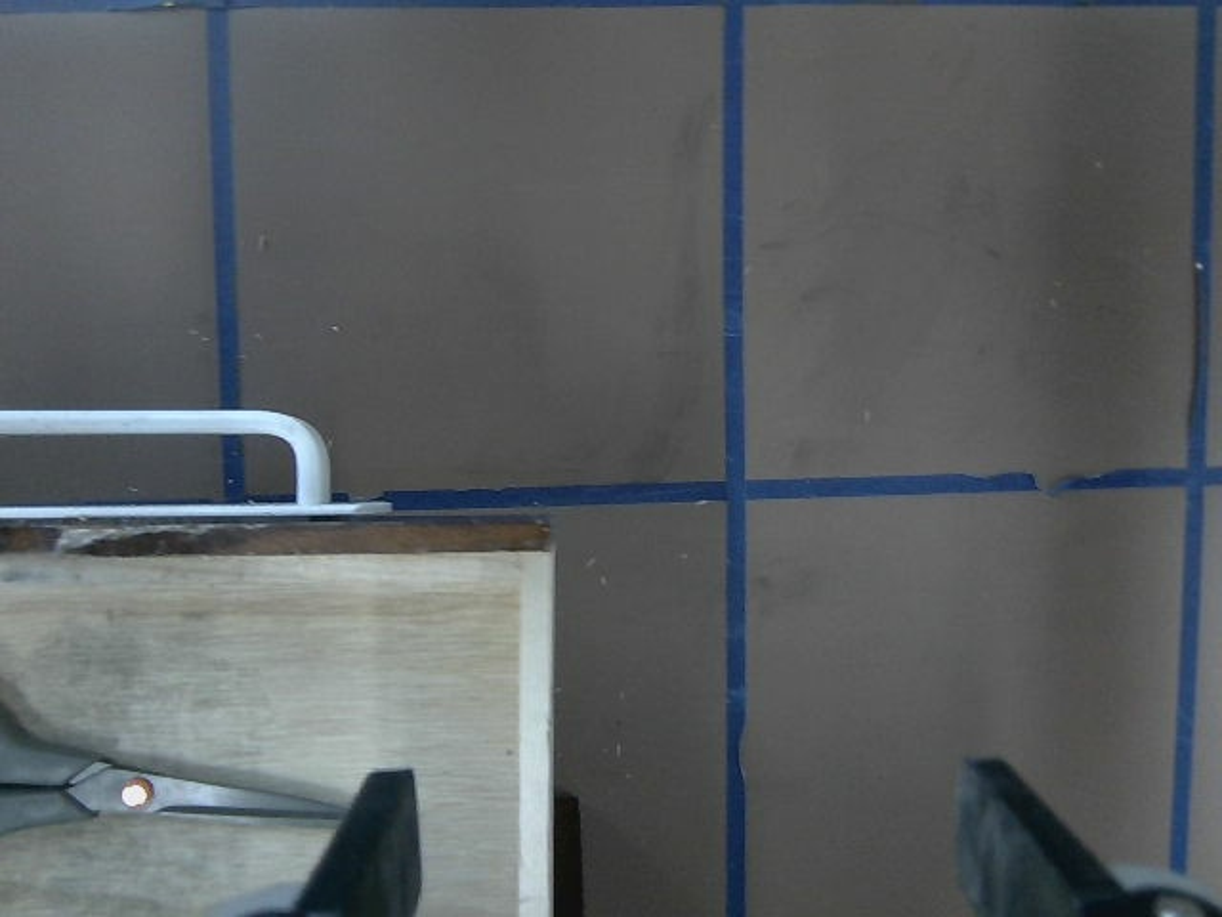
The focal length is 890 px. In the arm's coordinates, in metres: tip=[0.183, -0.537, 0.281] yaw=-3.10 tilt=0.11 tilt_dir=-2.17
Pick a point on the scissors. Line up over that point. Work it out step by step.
Scissors: pixel (52, 784)
Going straight down, the gripper lands at: (609, 568)
Gap right in the image ≈ -0.202 m
Gap up in the image ≈ -0.053 m
Image right, in the arm's axes = (cos(yaw), sin(yaw)) = (cos(-3.10), sin(-3.10)) = (-0.999, -0.042)
Image up, in the arm's axes = (-sin(yaw), cos(yaw)) = (0.042, -0.999)
Move = gap right × image right + gap up × image up = -0.202 × (-0.999, -0.042) + (-0.053) × (0.042, -0.999) = (0.200, 0.061) m
New position = tip + move = (0.183, -0.537) + (0.200, 0.061) = (0.383, -0.476) m
Length of the move = √(0.200² + 0.061²) = 0.209 m
Lined up to begin with (within 0.02 m)? 0.209 ≥ 0.02, so no
